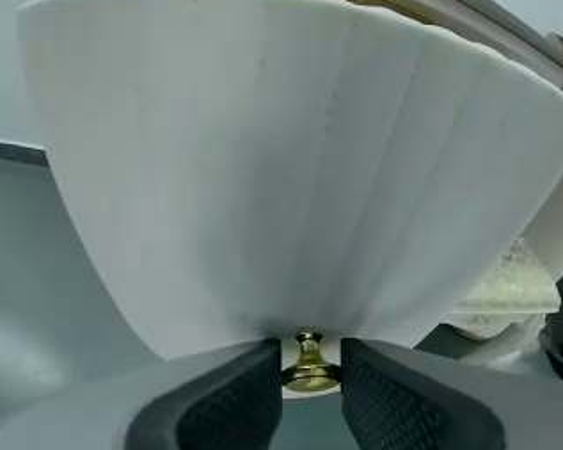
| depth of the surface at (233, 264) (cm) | 10 |
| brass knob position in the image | (308, 365) |
